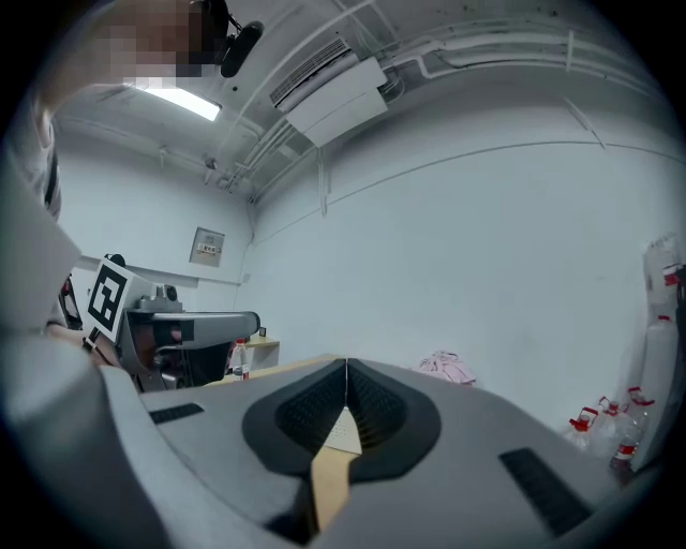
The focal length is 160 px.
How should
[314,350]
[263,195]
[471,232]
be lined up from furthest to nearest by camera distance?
[263,195] → [314,350] → [471,232]

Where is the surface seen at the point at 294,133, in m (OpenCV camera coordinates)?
(-0.642, -1.770, 1.598)

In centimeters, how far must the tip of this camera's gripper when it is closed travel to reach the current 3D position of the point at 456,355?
87.5

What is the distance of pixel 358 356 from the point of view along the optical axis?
3.711 feet

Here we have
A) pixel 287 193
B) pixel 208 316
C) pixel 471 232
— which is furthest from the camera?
pixel 287 193

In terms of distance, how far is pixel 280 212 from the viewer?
2.20 metres

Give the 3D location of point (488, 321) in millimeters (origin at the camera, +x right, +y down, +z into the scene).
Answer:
(789, 257, 707)

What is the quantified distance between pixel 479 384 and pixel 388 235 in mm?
1132

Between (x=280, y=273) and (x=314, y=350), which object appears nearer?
(x=314, y=350)

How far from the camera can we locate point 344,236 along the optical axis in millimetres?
1402

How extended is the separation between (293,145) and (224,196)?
148.5cm

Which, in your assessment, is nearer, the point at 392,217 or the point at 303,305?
the point at 392,217

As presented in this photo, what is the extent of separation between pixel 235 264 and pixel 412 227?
2.67 meters

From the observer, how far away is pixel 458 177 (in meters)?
0.90

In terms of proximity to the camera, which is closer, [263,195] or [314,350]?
[314,350]

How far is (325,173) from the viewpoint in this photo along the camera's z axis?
1.73 metres

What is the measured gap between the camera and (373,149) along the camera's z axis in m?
1.39

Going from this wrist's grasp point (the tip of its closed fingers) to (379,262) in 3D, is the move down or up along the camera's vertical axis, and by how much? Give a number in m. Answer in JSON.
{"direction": "up", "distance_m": 0.145}

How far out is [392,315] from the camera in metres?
1.04

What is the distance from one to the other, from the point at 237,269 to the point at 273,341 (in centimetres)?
147.0

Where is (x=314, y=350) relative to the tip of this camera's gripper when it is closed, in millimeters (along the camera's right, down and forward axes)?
(-276, 638, 1284)

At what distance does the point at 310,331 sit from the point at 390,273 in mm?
917

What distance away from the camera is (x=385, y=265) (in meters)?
1.14

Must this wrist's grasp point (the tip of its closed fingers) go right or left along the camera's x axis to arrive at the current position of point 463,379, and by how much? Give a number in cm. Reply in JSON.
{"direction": "right", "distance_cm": 52.4}

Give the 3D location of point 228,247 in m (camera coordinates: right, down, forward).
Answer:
(-1.931, -0.457, 2.325)

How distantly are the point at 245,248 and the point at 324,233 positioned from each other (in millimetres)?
1856

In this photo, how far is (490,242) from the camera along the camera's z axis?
0.75m
